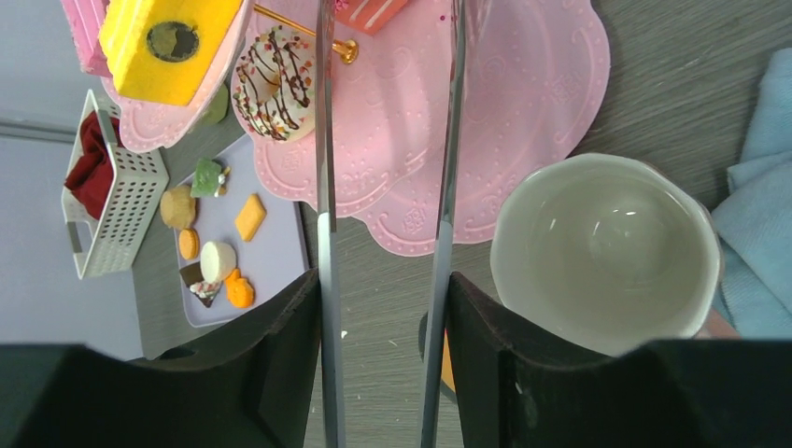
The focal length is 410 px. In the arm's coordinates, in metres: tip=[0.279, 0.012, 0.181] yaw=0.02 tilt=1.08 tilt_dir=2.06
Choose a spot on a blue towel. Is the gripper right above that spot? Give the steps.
Blue towel: pixel (752, 217)
Spot straight below the gripper: (544, 261)
Error right in the image ≈ 0.106 m
Error up in the image ≈ 0.024 m
Image right, in the arm's axes = (cos(yaw), sin(yaw)) = (cos(0.02), sin(0.02)) = (1.000, 0.020)
Image up, in the arm's axes = (-sin(yaw), cos(yaw)) = (-0.020, 1.000)
Move = error right × image right + error up × image up = 0.106 × (1.000, 0.020) + 0.024 × (-0.020, 1.000) = (0.106, 0.026) m
Goal = tip + move = (0.279, 0.012) + (0.106, 0.026) = (0.385, 0.038) m
Distance to move = √(0.106² + 0.026²) = 0.109 m
Lined up (within 0.02 m)? 0.109 ≥ 0.02, so no
